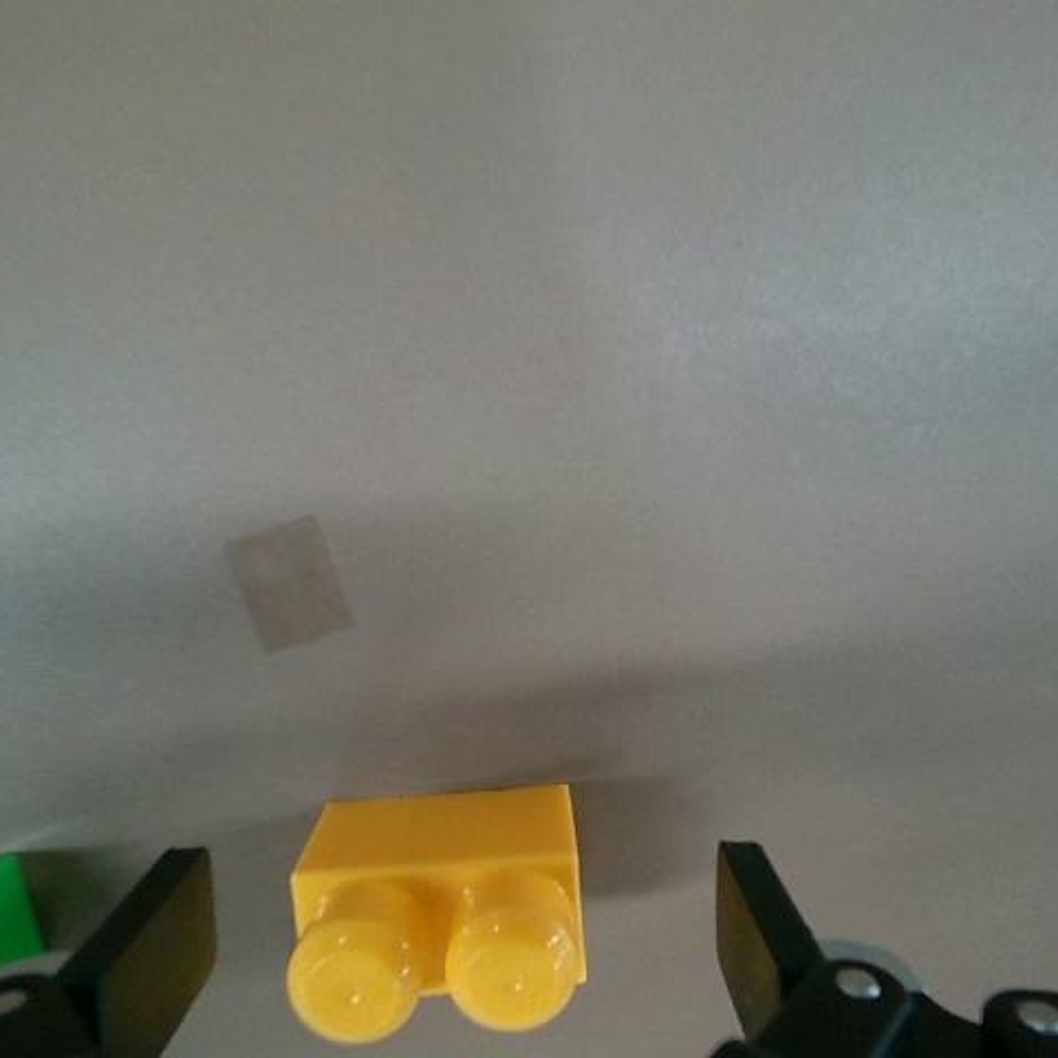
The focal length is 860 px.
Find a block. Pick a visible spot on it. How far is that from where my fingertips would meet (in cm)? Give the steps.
Where the fingertips would meet: at (469, 861), depth ≈ 16.4 cm
Block: at (444, 893), depth ≈ 18.5 cm
Forward = object depth - fingertip depth = 18.5 - 16.4 = 2.1 cm
Right of the fingertips ≈ -0.7 cm
Down from the fingertips ≈ 1.5 cm
Distance = √(forward² + right² + down²) = √(2.1² + (-0.7)² + 1.5²) = 2.7 cm
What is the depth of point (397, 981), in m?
0.169
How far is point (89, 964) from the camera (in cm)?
11.5
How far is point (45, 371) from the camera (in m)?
0.204
